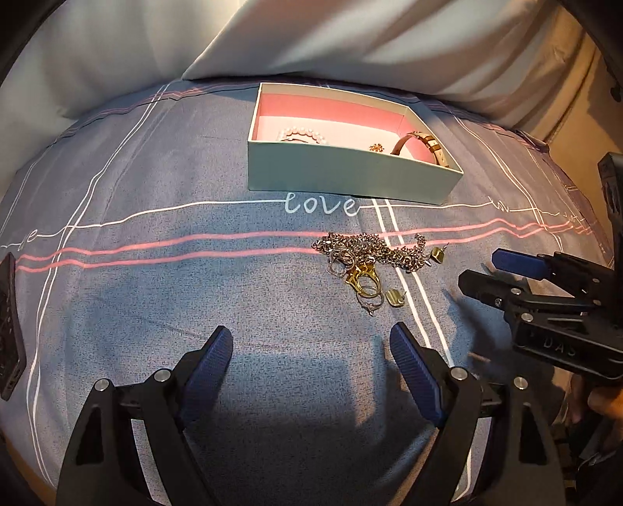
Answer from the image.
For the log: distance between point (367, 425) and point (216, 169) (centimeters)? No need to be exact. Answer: Roughly 23 cm.
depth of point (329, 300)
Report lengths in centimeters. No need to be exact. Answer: Around 15 cm.
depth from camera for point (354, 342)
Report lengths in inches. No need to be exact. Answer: Somewhere near 5 in.
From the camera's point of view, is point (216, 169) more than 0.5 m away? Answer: nope
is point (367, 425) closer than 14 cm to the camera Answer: yep
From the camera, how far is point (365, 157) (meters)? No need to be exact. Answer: It's 0.17 m away.
